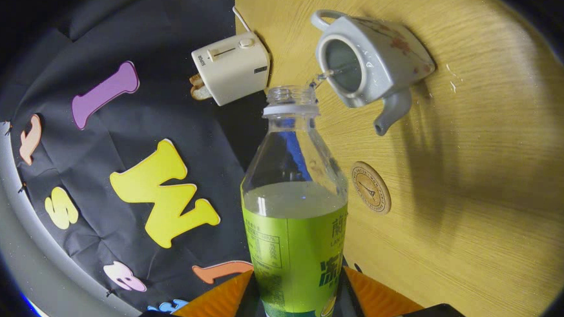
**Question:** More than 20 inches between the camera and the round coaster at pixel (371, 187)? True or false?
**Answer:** false

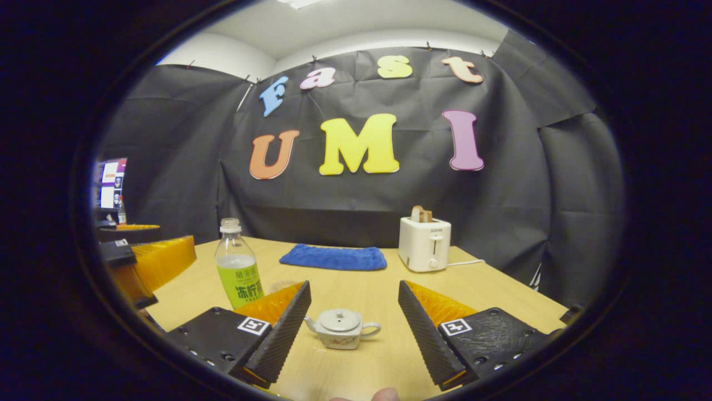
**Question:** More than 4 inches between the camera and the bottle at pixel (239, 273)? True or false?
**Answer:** true

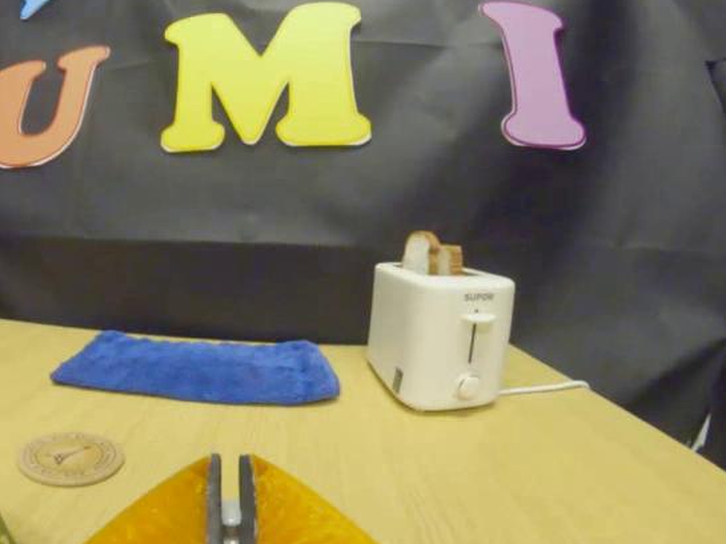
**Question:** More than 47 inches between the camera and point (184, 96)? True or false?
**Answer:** false

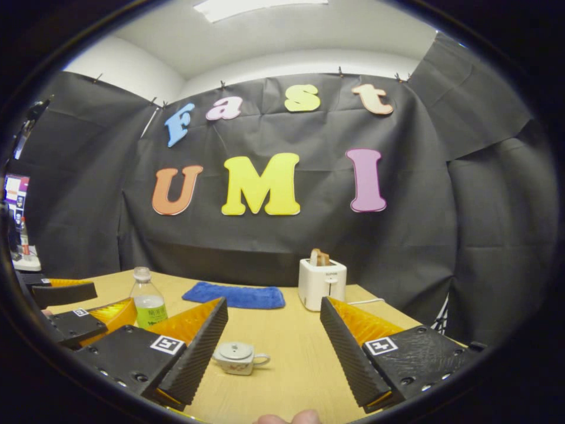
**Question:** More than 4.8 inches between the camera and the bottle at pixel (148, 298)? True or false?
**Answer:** true

